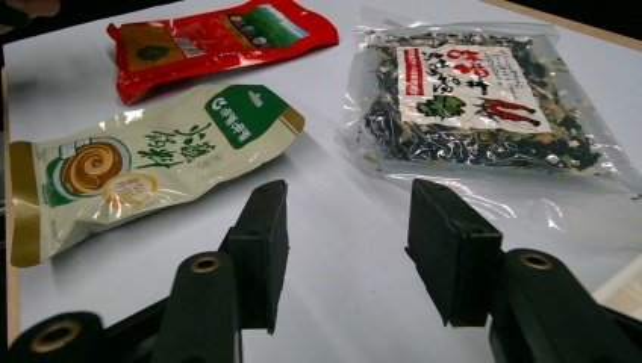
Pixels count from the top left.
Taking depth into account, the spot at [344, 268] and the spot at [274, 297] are 10.1 cm apart.
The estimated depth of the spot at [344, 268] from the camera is 17.4 cm.
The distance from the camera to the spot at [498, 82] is 25.3 cm.
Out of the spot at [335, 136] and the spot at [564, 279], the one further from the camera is the spot at [335, 136].
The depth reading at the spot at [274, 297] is 7.7 cm.
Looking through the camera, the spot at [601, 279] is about 16.1 cm away.
